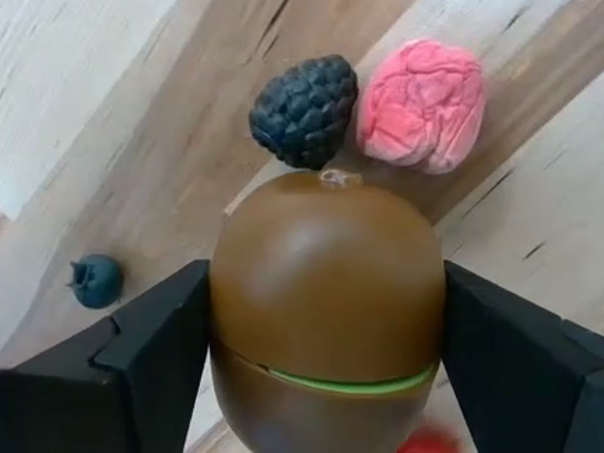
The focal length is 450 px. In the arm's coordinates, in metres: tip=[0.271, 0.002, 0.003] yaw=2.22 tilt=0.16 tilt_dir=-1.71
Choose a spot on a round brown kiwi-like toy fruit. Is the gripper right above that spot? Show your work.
Round brown kiwi-like toy fruit: at (326, 305)
Going straight down, the gripper lands at: (330, 284)
Error right in the picture: about 0.000 m
Error up in the picture: about 0.005 m (measured in the arm's xy plane; from this camera angle, the point appears below the landing spot)
Picture right, in the arm's axes = (cos(yaw), sin(yaw)) = (cos(2.22), sin(2.22)) = (-0.605, 0.797)
Picture up, in the arm's axes = (-sin(yaw), cos(yaw)) = (-0.797, -0.605)
Move = error right * picture right + error up * picture up = 0.000 * (-0.605, 0.797) + 0.005 * (-0.797, -0.605) = (-0.004, -0.003) m
Goal = tip + move = (0.271, 0.002) + (-0.004, -0.003) = (0.267, -0.001) m
Distance to move = sqrt((-0.004)^2 + (-0.003)^2) = 0.005 m
Lined up (within 0.02 m)? 0.005 < 0.02, so yes
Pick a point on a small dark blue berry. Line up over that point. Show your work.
Small dark blue berry: at (97, 281)
Going straight down, the gripper lands at: (330, 284)
Error right in the picture: about -0.065 m
Error up in the picture: about -0.007 m
Picture right, in the arm's axes = (cos(yaw), sin(yaw)) = (cos(2.22), sin(2.22)) = (-0.605, 0.797)
Picture up, in the arm's axes = (-sin(yaw), cos(yaw)) = (-0.797, -0.605)
Move = error right * picture right + error up * picture up = -0.065 * (-0.605, 0.797) + (-0.007) * (-0.797, -0.605) = (0.045, -0.048) m
Goal = tip + move = (0.271, 0.002) + (0.045, -0.048) = (0.316, -0.046) m
Distance to move = sqrt(0.045^2 + (-0.048)^2) = 0.066 m
Lined up to begin with (within 0.02 m)? 0.066 >= 0.02, so no
